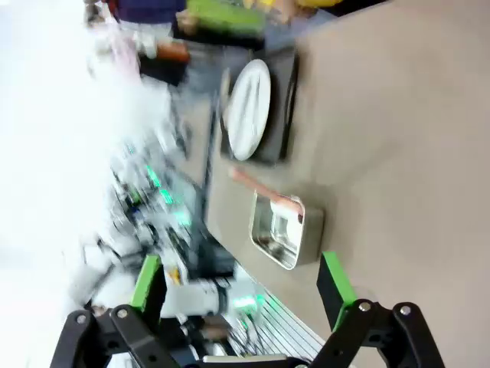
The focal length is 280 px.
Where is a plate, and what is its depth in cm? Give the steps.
Position in the image: (250, 95)
Endpoints: (240, 160), (256, 59)
Size in pixels = sqrt((256 - 240)^2 + (160 - 59)^2) = 102 px
Physical size ≈ 29.8 cm
Distance = focal length * physical size / size in pixels = 280 * 29.8 / 102 = 81.8 cm
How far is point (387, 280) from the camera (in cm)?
34.3
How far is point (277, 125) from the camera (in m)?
0.649
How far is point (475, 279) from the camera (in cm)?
22.3
